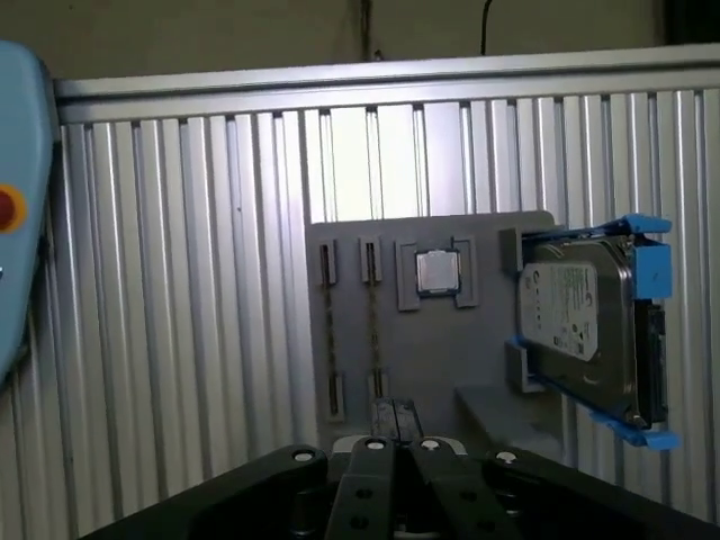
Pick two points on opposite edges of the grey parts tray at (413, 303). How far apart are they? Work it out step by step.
Physical size ≈ 16.7 cm
Edge pixels: (313, 342), (514, 335)
Size in the image = √((514 - 313)² + (342 - 335)²) = 201 px
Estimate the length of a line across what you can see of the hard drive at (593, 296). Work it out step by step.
Physical size ≈ 10.7 cm
Edge pixels: (590, 407), (596, 229)
Size in the image = √((596 - 590)² + (407 - 229)²) = 178 px
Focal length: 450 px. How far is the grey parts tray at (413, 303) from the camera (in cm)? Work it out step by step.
Depth = focal length · physical size / size in the image = 450 · 16.7 / 201 = 37.4 cm
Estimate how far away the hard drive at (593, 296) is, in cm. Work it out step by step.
Depth = focal length · physical size / size in the image = 450 · 10.7 / 178 = 27.1 cm
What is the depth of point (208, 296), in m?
0.373
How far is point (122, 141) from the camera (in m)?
0.370
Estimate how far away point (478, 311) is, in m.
0.368
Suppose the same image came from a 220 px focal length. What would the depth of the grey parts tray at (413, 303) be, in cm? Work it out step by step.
Depth = focal length · physical size / size in the image = 220 · 16.7 / 201 = 18.3 cm
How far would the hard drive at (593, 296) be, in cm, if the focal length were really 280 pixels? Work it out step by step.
Depth = focal length · physical size / size in the image = 280 · 10.7 / 178 = 16.8 cm
